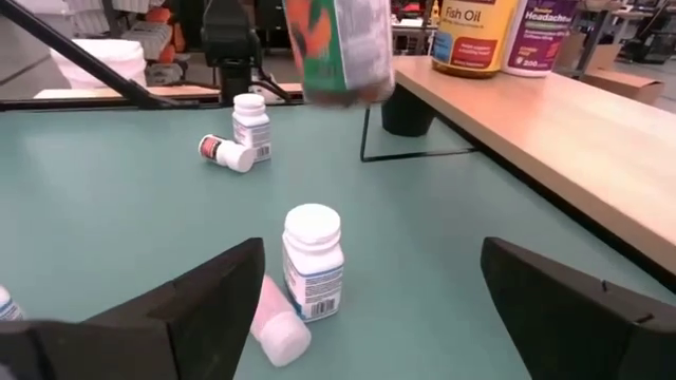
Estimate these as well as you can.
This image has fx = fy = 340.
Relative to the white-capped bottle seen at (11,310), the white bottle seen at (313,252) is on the right in the image.
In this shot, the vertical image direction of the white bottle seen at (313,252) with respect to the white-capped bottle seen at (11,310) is up.
